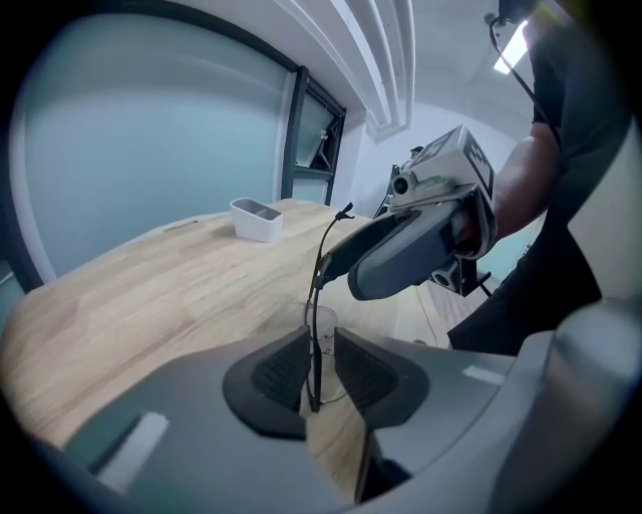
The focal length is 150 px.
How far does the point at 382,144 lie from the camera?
89.16 inches

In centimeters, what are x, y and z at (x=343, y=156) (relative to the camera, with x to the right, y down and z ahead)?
(30.2, -129.3, 176.8)

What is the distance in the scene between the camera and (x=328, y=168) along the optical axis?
186.6cm

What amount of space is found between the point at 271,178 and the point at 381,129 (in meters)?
2.416

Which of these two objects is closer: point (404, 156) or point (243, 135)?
point (243, 135)

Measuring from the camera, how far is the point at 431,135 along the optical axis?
1.799 metres

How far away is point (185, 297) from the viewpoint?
19.0 cm

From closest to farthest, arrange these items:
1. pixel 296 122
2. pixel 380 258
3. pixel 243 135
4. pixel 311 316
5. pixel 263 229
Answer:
pixel 380 258 < pixel 311 316 < pixel 263 229 < pixel 243 135 < pixel 296 122

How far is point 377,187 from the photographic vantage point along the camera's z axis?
2620 millimetres

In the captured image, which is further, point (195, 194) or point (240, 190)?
point (240, 190)

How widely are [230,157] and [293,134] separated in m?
0.547

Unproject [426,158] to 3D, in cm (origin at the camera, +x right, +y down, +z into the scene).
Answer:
(10.5, -9.6, 11.6)

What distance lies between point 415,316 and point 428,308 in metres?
0.047

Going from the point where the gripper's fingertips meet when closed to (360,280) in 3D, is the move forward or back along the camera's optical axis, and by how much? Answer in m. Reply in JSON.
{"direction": "back", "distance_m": 0.024}

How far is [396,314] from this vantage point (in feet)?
0.781

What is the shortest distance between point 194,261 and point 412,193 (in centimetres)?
39.4

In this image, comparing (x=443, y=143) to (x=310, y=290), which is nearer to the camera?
(x=443, y=143)

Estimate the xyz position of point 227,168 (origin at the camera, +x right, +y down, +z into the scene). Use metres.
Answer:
(-0.596, -0.555, 0.802)

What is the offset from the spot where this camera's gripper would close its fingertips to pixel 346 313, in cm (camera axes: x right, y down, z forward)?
(3.3, 4.0, 11.9)

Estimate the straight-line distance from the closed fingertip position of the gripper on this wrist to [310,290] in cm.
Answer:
15.2

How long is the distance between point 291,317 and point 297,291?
5.5cm

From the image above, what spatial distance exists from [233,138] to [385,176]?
2.568 metres

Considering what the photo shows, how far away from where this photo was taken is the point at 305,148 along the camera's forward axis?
155.7 cm

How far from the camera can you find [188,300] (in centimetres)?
18.8

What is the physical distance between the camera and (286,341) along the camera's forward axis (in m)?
0.087

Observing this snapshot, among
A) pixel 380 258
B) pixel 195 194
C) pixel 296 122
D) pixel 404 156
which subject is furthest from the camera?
pixel 404 156

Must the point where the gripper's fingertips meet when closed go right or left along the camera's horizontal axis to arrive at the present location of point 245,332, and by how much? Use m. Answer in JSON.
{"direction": "left", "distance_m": 0.106}
